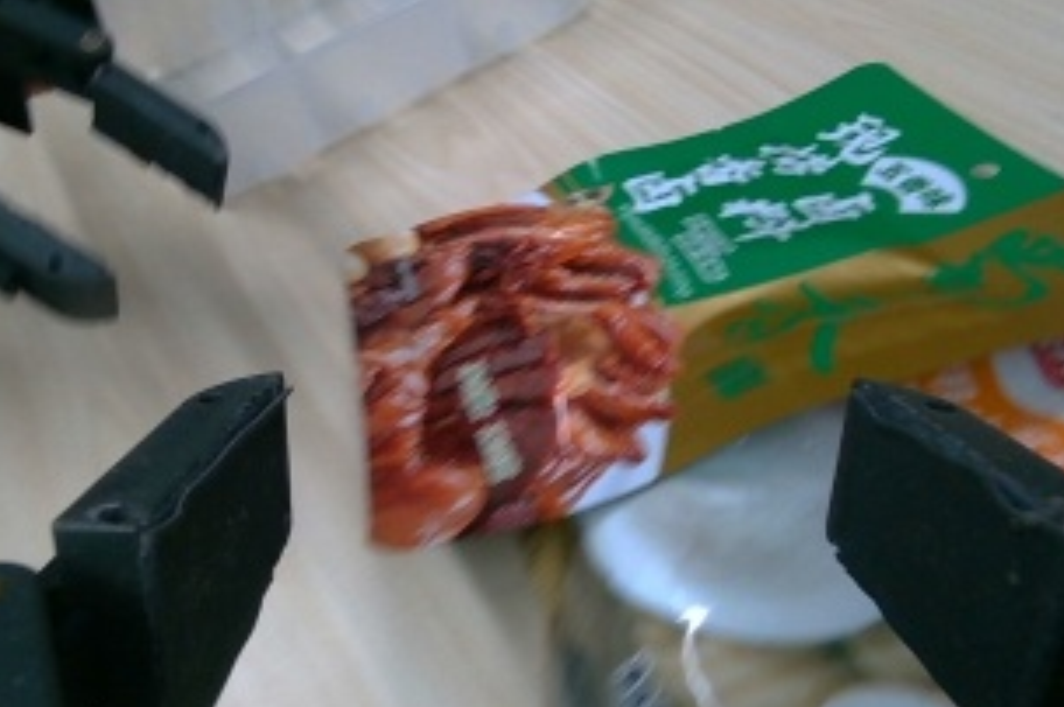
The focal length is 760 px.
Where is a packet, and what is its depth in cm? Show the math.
Pixel: (761, 260)
Edges: (369, 413), (1047, 170)
Size in pixels = √((1047 - 369)² + (413 - 170)²) = 720 px
True size ≈ 22.4 cm
Distance from the camera = focal length × true size / size in pixels = 760 × 22.4 / 720 = 23.6 cm
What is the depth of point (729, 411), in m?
0.19
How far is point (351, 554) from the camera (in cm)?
22.8
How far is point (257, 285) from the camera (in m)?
0.30
